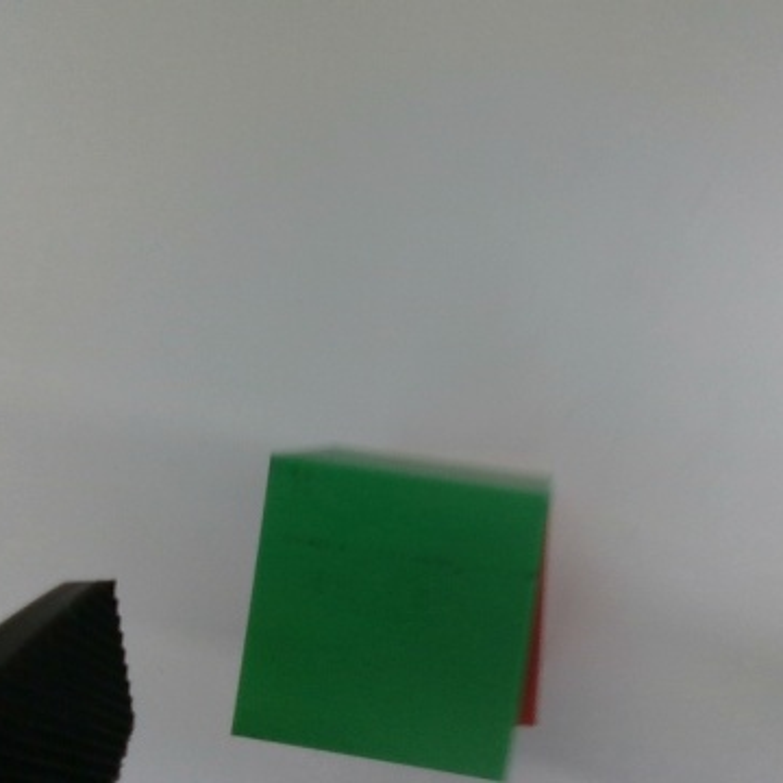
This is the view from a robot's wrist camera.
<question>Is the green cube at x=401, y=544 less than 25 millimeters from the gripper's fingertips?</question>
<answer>no</answer>
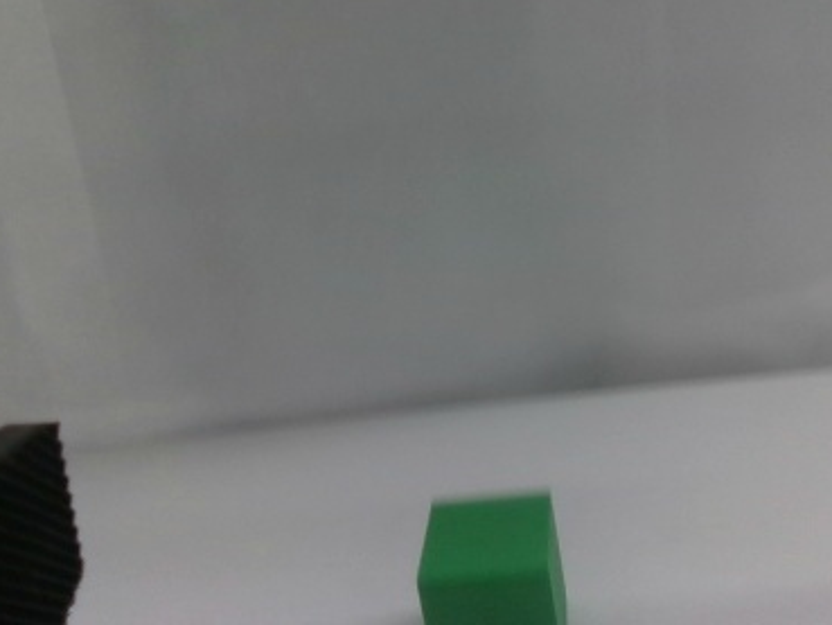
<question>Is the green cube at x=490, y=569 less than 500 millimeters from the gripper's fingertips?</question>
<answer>yes</answer>
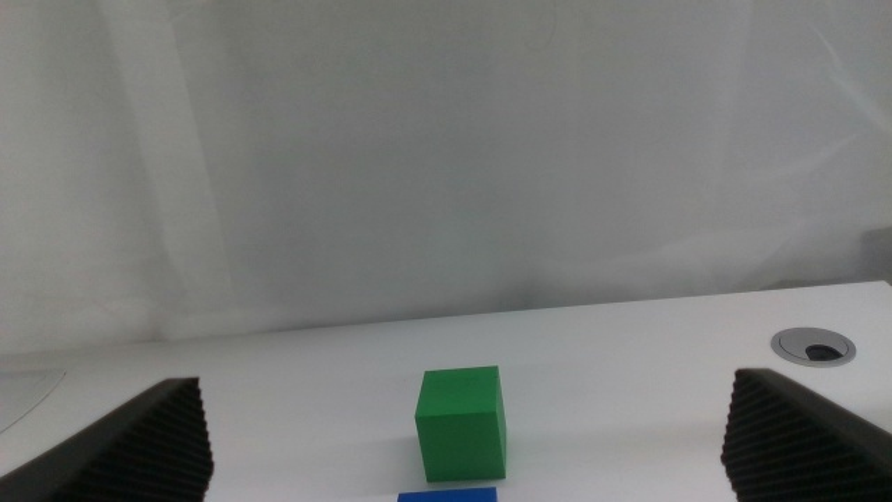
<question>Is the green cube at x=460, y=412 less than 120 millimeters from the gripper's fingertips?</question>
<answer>no</answer>
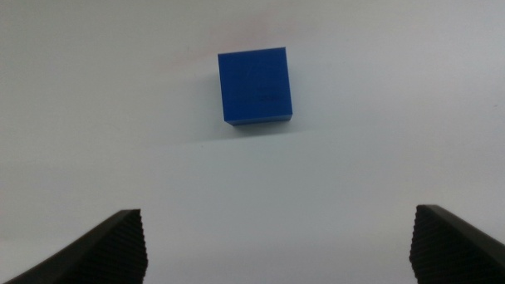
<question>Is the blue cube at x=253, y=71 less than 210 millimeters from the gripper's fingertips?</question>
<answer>yes</answer>
